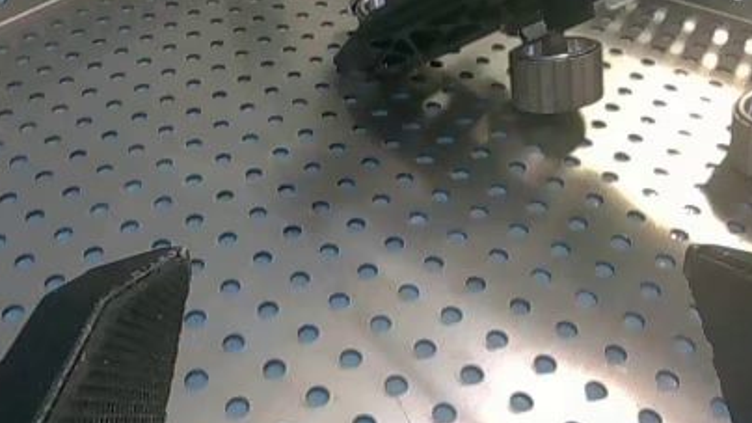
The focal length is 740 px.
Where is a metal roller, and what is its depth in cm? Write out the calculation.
Position in the image: (553, 68)
Endpoints: (510, 72), (602, 72)
Apparent span = 602 - 510 = 92 px
Physical span: about 3.4 cm
Depth = focal length * physical span / apparent span = 740 * 3.4 / 92 = 27.3 cm
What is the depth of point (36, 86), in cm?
30.2
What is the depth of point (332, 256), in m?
0.23
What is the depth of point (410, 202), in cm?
25.2
